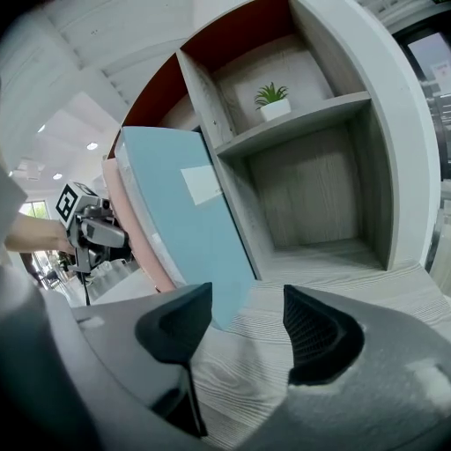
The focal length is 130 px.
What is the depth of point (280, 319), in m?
0.174
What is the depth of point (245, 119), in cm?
28.1
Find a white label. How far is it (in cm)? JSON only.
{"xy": [202, 181], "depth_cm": 19.9}
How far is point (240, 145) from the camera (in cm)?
20.6
